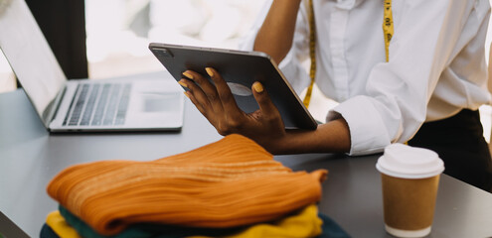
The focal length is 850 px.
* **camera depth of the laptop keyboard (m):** 1.7
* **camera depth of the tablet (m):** 1.3
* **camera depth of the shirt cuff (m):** 1.4
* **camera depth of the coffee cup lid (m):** 1.1
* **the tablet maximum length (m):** 0.3
